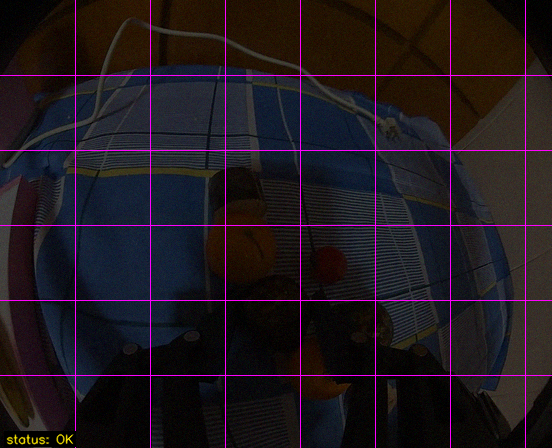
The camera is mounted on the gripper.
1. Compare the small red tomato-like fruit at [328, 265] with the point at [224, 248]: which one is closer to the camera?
the point at [224, 248]
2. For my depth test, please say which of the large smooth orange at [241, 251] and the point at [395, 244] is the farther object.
the point at [395, 244]
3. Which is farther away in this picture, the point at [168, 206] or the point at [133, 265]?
the point at [168, 206]
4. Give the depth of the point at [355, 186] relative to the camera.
19.6 centimetres
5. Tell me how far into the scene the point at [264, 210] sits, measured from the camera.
12.6 centimetres
